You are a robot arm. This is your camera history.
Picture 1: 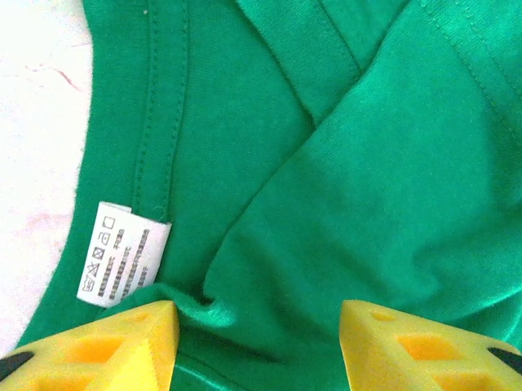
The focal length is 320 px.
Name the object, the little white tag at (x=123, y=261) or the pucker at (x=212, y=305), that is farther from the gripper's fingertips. The little white tag
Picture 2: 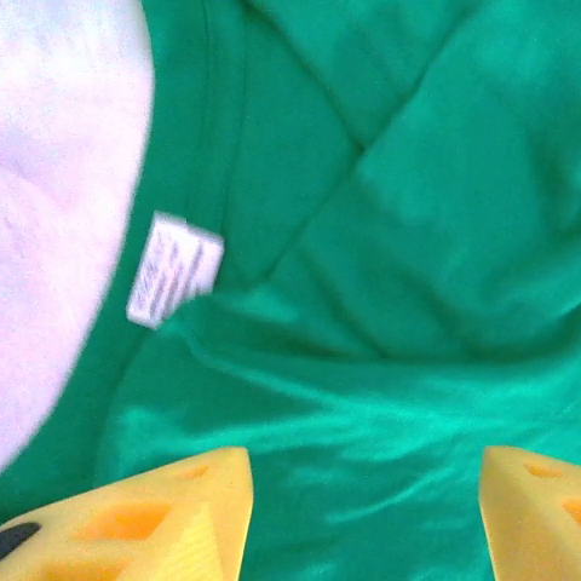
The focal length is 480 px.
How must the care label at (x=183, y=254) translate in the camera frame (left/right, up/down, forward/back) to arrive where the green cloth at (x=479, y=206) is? 9.4 centimetres right, 1.8 centimetres up, 2.2 centimetres forward
